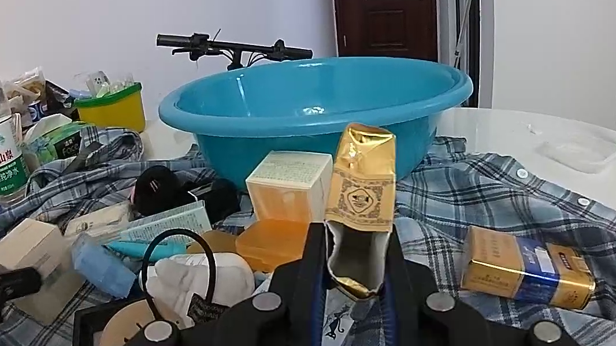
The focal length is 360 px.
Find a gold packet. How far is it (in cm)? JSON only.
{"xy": [363, 188], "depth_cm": 11.2}
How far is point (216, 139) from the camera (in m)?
0.288
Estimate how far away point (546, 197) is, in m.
0.302
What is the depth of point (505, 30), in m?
1.419
